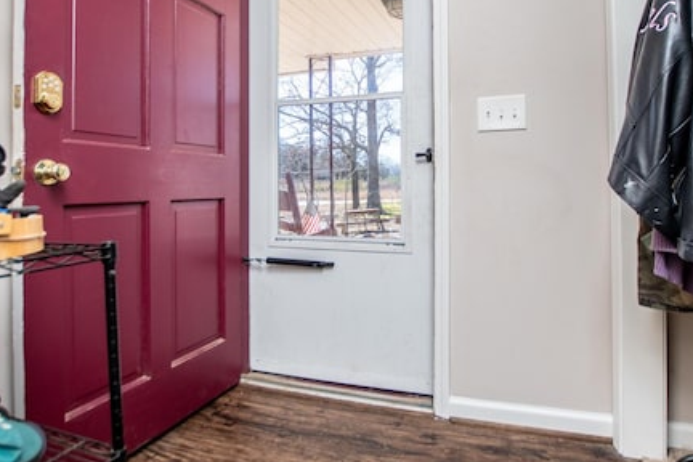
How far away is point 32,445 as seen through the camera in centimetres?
77

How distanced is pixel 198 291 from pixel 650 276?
58.7 inches

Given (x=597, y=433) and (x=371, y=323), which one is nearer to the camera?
(x=597, y=433)

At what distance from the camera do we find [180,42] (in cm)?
150

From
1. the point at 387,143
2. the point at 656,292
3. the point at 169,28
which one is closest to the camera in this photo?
the point at 656,292

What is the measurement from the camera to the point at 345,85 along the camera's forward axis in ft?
5.76

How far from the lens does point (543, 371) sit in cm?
151

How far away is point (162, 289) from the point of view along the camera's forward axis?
1.52 m

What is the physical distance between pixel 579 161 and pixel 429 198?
0.55 metres

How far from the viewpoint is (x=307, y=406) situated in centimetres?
174

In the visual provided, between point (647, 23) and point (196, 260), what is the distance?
159cm

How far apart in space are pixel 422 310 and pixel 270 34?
1346mm

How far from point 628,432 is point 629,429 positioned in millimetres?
12

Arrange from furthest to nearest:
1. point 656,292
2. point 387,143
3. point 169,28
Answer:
point 387,143 → point 169,28 → point 656,292

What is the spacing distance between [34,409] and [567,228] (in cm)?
164

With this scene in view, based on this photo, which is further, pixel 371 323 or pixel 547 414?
pixel 371 323

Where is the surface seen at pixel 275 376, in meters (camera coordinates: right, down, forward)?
(-0.31, 0.62, 1.98)

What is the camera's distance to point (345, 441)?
1501mm

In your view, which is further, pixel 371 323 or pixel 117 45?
pixel 371 323

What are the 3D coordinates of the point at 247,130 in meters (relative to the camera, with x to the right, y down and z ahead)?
(-0.44, -0.46, 1.91)

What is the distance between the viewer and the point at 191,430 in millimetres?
1589

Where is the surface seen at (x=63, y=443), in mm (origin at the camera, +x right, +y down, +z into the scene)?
(-723, 537, 1205)

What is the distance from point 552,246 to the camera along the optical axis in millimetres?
1453
